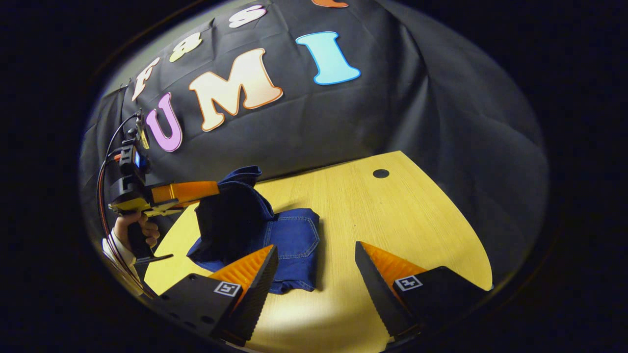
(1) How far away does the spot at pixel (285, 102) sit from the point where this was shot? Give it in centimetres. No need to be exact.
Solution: 49 cm
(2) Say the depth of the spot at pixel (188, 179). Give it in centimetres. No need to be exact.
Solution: 65 cm
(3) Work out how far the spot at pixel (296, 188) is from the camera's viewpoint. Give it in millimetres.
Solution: 574 mm
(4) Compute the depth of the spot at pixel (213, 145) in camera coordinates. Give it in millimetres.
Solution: 570 mm
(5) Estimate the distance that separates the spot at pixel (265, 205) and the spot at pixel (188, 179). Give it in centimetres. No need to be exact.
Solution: 64 cm
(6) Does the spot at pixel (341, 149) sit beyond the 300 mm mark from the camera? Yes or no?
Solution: yes
